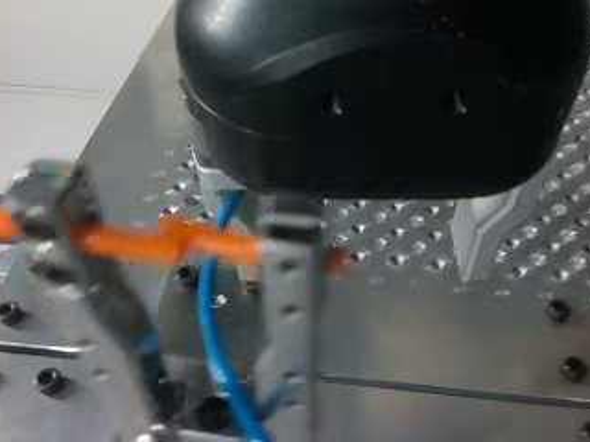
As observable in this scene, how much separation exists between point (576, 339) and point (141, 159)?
24.9 centimetres

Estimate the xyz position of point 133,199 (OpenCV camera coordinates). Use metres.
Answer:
(-0.087, -0.011, 0.308)

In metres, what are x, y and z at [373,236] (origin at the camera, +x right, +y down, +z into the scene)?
(0.041, 0.008, 0.290)

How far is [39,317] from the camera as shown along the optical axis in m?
0.25

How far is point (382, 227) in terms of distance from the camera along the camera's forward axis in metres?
0.29

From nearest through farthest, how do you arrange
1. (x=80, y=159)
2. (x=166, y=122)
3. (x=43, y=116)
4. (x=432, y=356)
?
(x=432, y=356), (x=80, y=159), (x=166, y=122), (x=43, y=116)

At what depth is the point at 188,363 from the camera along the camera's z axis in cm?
23.0

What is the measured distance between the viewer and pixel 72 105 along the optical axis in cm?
157.0

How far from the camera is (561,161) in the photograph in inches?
13.36

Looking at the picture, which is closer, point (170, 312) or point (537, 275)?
point (170, 312)

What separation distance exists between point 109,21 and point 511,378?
4.740 ft

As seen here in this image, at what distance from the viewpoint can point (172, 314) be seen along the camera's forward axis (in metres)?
0.25

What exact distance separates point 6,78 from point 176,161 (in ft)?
4.89

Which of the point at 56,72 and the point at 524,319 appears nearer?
the point at 524,319

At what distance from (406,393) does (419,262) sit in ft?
0.24

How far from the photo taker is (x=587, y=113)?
38.0 cm

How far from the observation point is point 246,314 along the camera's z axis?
0.816 feet

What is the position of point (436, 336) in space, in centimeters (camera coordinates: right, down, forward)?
(6.3, 5.1, 24.6)

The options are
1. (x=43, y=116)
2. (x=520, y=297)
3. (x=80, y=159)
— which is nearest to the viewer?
(x=520, y=297)

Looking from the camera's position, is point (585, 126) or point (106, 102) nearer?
point (585, 126)

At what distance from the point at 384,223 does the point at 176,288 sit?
0.11 meters

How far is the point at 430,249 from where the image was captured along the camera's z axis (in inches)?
11.17

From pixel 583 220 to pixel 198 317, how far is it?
212 mm
